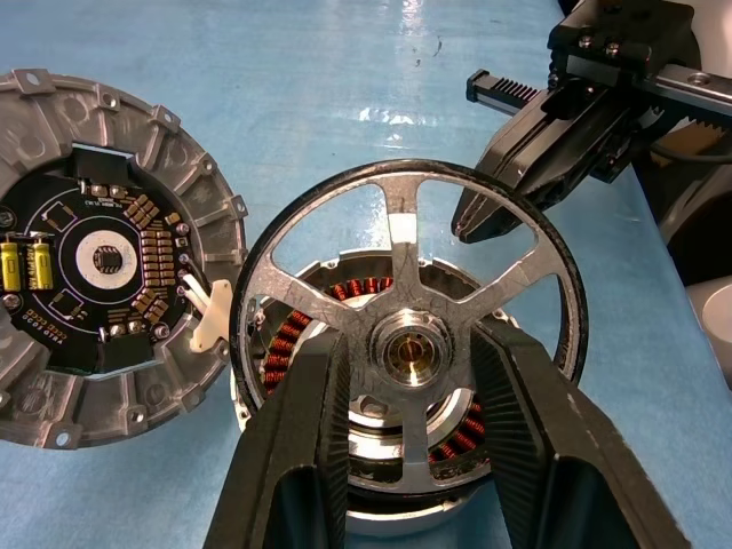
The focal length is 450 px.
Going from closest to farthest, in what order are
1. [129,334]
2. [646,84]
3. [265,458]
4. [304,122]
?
[265,458], [129,334], [646,84], [304,122]

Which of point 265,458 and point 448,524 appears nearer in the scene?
point 265,458

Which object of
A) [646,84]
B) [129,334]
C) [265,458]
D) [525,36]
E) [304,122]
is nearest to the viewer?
[265,458]

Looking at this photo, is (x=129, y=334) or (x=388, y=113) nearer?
(x=129, y=334)

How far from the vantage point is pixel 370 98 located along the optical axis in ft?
0.979

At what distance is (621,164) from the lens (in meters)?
0.173

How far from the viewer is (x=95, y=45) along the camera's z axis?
355 mm

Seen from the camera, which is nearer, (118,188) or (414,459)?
(414,459)

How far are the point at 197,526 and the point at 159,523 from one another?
1.3cm

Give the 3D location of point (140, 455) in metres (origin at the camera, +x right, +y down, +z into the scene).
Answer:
(-0.082, 0.064, 0.160)

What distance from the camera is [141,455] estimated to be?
0.160 meters

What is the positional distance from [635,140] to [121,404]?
7.62 inches

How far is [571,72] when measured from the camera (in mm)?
162

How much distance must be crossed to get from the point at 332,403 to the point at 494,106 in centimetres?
18.5

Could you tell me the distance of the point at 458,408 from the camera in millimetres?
131

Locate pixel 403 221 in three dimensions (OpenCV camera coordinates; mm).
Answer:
(8, -12, 96)

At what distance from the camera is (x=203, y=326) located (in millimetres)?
141

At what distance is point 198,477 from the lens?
155 mm

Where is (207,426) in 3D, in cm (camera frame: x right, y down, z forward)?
(-5.9, 5.5, 16.6)

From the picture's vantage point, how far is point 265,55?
33.9 cm

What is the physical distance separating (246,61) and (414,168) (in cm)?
29.6

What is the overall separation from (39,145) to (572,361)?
0.142m
